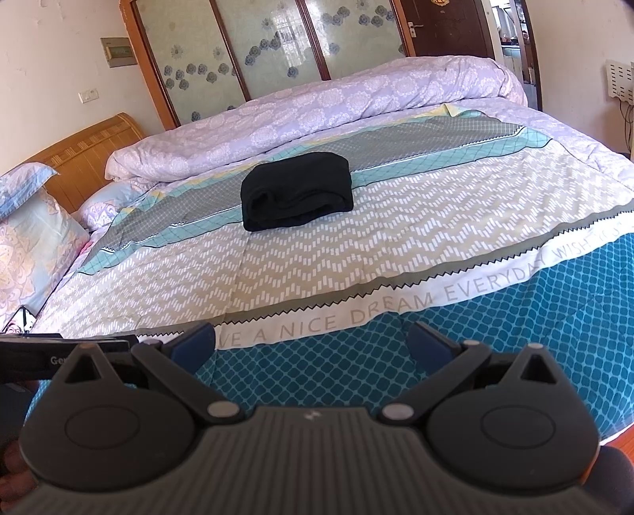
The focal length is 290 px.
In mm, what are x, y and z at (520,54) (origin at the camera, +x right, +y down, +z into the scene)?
(2038, -1957, 1812)

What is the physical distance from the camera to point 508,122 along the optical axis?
0.623 m

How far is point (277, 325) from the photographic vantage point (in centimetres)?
32.4

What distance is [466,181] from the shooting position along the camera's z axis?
460 millimetres

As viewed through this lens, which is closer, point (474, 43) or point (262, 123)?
point (262, 123)

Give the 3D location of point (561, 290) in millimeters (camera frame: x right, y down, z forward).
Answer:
(261, 36, 224)

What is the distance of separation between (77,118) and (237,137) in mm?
1175

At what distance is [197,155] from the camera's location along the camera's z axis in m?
1.097

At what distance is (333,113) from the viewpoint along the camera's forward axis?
1.001 metres

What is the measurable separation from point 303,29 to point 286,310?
2.211 meters

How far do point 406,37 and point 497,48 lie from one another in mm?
1040

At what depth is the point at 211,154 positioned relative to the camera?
1.072 metres

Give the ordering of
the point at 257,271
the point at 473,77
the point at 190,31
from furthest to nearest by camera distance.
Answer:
the point at 190,31 > the point at 473,77 > the point at 257,271

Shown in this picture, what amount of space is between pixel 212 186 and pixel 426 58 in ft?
3.873

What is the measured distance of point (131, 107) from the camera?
68.22 inches

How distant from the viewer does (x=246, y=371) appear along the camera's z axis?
282 mm

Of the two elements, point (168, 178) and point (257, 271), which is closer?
point (257, 271)

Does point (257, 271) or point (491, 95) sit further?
point (491, 95)

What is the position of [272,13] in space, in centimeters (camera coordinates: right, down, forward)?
(-27.9, -178.8, 163.9)

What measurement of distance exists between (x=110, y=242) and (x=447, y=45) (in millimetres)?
2719

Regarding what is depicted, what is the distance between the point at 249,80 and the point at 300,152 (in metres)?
1.631

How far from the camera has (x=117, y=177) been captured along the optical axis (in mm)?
1163

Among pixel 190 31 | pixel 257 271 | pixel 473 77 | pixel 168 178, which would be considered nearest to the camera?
pixel 257 271
